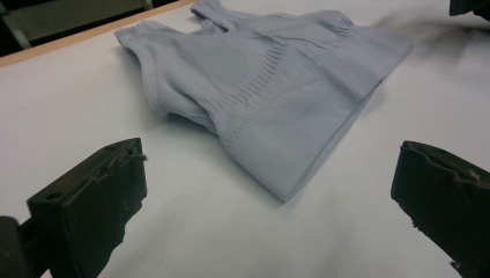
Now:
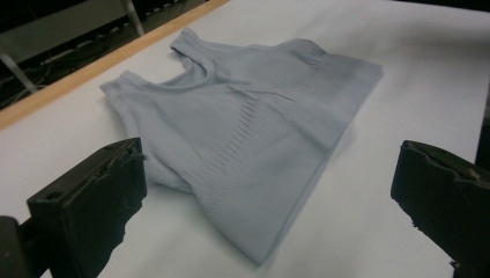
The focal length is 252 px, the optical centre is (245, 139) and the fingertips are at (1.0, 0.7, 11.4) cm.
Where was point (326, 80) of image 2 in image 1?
[355, 45]
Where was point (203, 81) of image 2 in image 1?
[226, 33]
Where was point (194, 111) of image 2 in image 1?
[216, 51]
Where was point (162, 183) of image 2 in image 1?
[177, 113]
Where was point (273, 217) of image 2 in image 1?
[300, 157]
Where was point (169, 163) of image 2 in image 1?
[186, 90]
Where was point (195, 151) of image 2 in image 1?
[215, 88]
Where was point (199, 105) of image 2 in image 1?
[221, 46]
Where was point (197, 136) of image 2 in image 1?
[217, 74]
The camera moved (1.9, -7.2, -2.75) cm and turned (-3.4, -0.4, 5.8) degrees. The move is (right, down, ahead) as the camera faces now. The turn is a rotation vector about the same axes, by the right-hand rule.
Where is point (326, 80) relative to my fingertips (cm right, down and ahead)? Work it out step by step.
In image 1: (355, 45)
Lens distortion: small
Corrected for the turn = (355, 45) rotated by (3.4, 0.4, -5.8) degrees = (349, 16)
Disparity in y = 16 - 80 = -64 px
Pixels from centre = 16 - 139 = -123 px
Depth = (focal length × move down - pixels from centre × move ahead) / disparity = (252 × (-7.2) - (-123) × (-2.75)) / (-64) = (-1814.4 - 338.25) / (-64) = -2152.65 / (-64) = 33.6 cm
Right of the camera = (x - centre x) × depth / focal length = (326 - 245) × 33.6 / 252 = 10.8 cm
Down from the camera = (y - centre y) × depth / focal length = (80 - 139) × 33.6 / 252 = -7.9 cm
From the fingertips = (right, down, depth) - fingertips = (10.8, -7.9, 33.6) - (1.0, 0.7, 11.4) = (9.8, -8.6, 22.2) cm
Between the fingers? no
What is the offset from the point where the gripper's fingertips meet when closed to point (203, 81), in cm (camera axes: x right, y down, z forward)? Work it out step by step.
In image 1: (226, 33)
Lens distortion: small
Corrected for the turn = (226, 33) rotated by (3.4, 0.4, -5.8) degrees = (216, 18)
Disparity in y = 18 - 81 = -63 px
Pixels from centre = 18 - 139 = -121 px
Depth = (focal length × move down - pixels from centre × move ahead) / disparity = (252 × (-7.2) - (-121) × (-2.75)) / (-63) = (-1814.4 - 332.75) / (-63) = -2147.15 / (-63) = 34.1 cm
Right of the camera = (x - centre x) × depth / focal length = (203 - 245) × 34.1 / 252 = -5.7 cm
Down from the camera = (y - centre y) × depth / focal length = (81 - 139) × 34.1 / 252 = -7.8 cm
From the fingertips = (right, down, depth) - fingertips = (-5.7, -7.8, 34.1) - (1.0, 0.7, 11.4) = (-6.7, -8.5, 22.7) cm
Between the fingers? no
